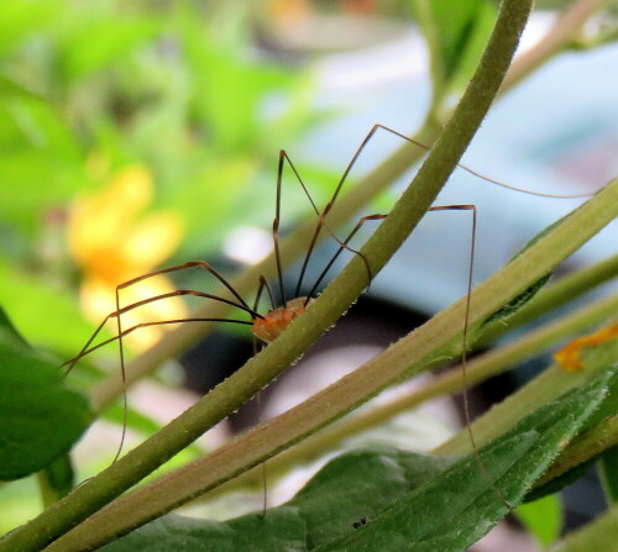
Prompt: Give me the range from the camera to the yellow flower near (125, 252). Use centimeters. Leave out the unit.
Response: 37.5

